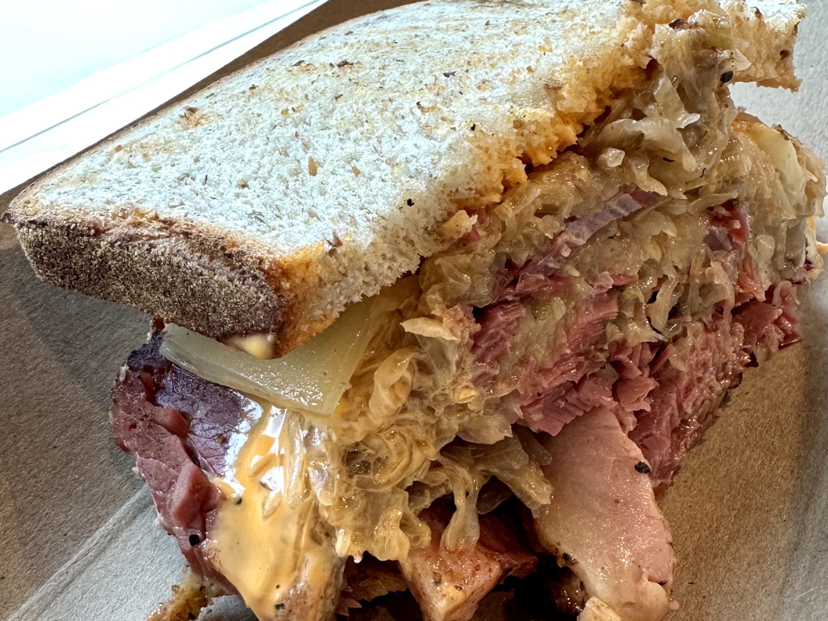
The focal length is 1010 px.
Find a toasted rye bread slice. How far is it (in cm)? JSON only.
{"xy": [355, 149], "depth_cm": 14.6}
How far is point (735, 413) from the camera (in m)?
0.176
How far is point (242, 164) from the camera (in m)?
0.152
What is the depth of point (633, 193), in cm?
14.5
